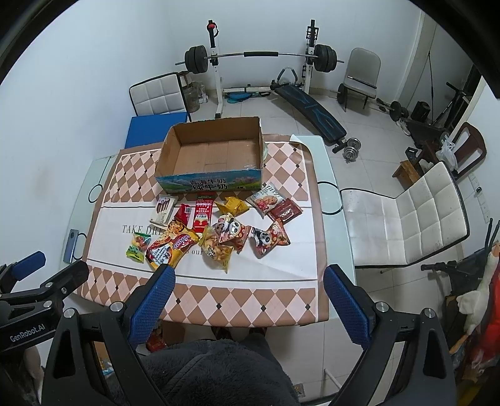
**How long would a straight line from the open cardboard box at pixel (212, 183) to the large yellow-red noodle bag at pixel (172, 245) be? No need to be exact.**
I'd say 22 cm.

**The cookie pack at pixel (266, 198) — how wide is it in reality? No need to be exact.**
Approximately 9 cm.

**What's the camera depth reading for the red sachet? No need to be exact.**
Estimated at 59 cm.

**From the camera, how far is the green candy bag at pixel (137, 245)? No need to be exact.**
About 53 cm from the camera.

